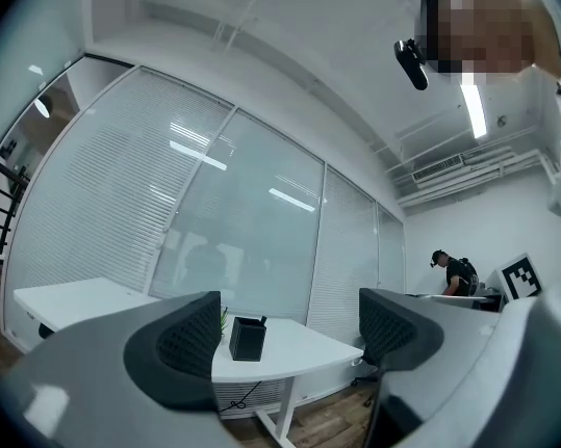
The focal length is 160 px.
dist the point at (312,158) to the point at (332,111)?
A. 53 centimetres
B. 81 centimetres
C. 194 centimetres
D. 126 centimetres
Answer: D.
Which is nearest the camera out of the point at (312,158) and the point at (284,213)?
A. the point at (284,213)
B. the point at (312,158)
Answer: A.
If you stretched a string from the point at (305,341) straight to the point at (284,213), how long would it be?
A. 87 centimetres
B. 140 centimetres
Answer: A.
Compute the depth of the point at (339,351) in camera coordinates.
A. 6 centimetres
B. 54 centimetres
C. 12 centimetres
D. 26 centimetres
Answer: B.
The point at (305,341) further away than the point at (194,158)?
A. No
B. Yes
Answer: A.
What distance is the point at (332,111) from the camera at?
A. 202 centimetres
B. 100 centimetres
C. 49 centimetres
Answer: A.
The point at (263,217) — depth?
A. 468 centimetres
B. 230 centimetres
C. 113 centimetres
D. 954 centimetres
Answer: C.
